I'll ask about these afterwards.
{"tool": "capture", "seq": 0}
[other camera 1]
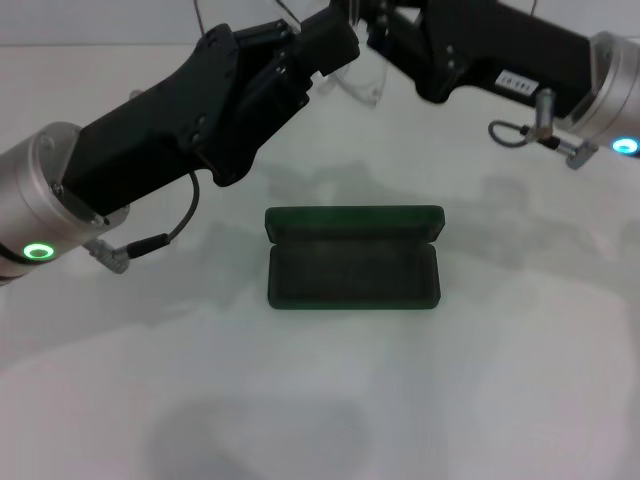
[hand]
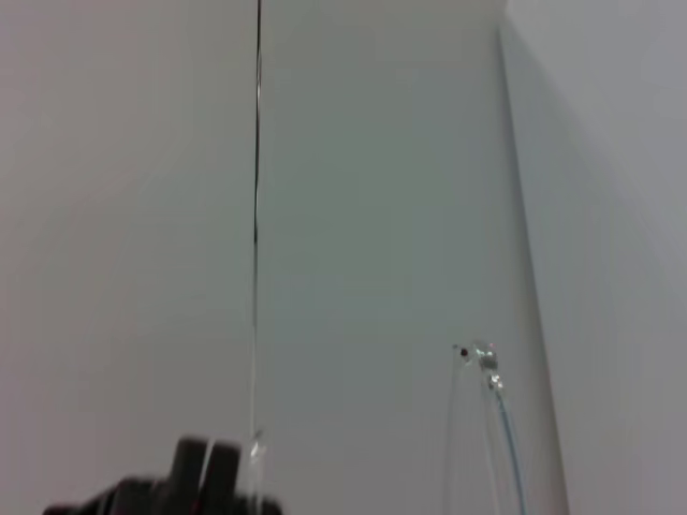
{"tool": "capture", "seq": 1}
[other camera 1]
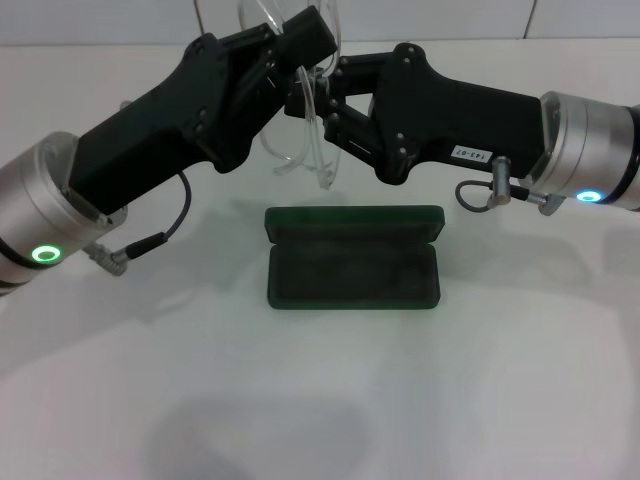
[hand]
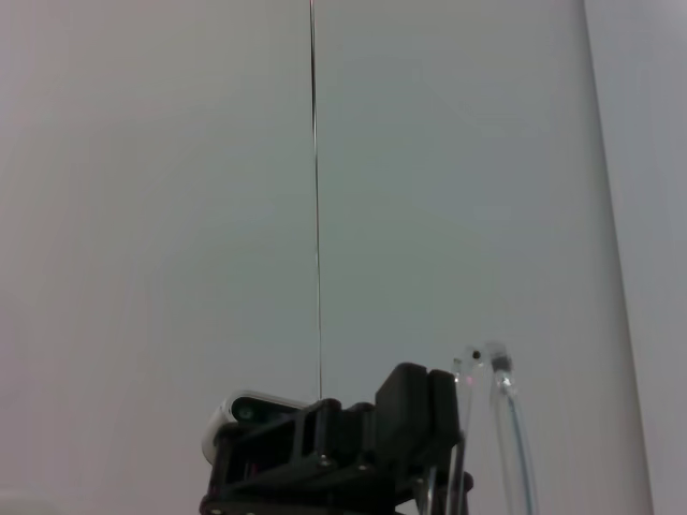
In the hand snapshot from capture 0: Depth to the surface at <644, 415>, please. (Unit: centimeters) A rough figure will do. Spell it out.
sixty-one centimetres
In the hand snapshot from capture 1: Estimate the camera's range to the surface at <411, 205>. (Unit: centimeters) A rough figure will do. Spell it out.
seventy-nine centimetres
